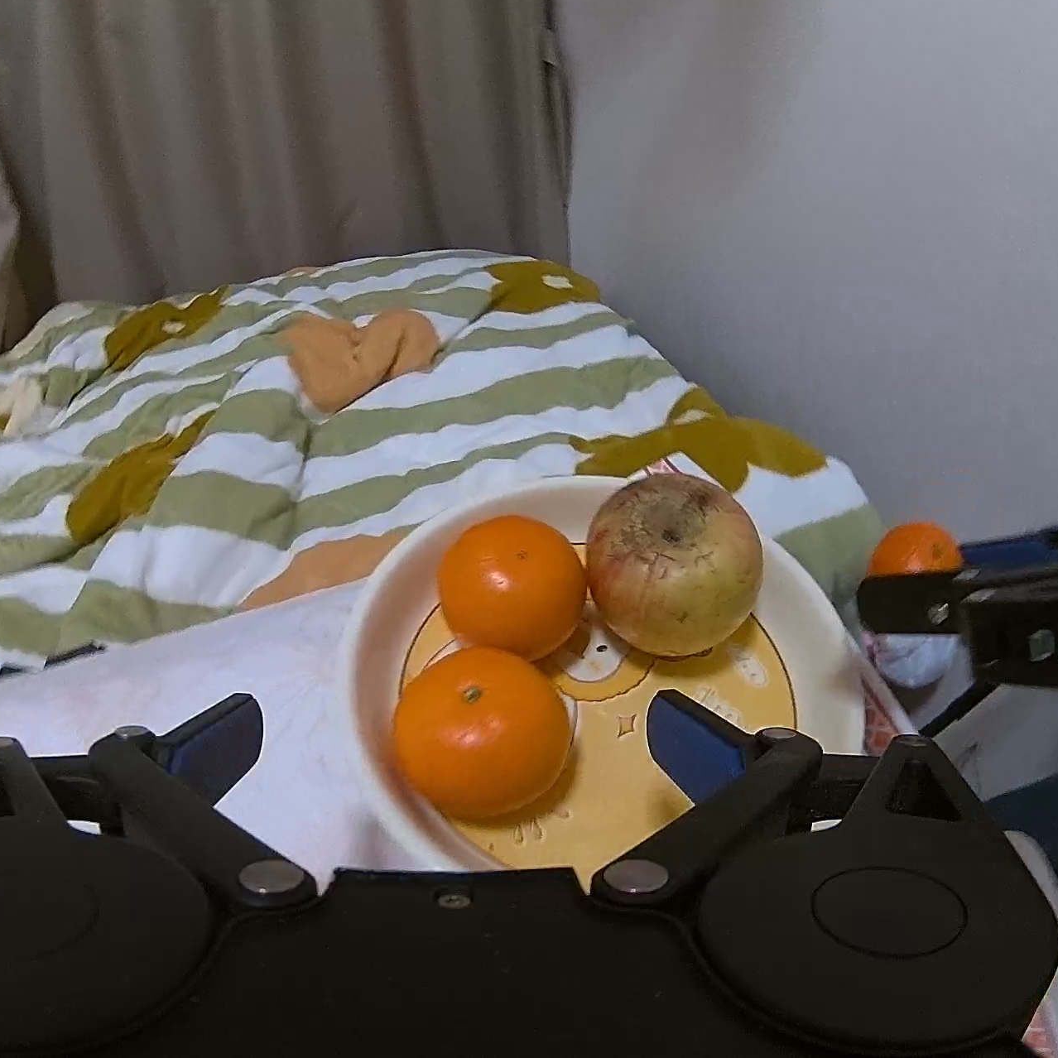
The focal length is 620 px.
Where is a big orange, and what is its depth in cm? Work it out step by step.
Pixel: (479, 723)
Edges: (406, 777), (555, 689)
Size in pixels = √((555 − 406)² + (777 − 689)²) = 173 px
Real size ≈ 5.5 cm
Distance from the camera = focal length × real size / size in pixels = 620 × 5.5 / 173 = 19.7 cm
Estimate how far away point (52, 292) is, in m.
0.993
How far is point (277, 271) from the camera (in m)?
1.175
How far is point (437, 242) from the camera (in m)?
1.265
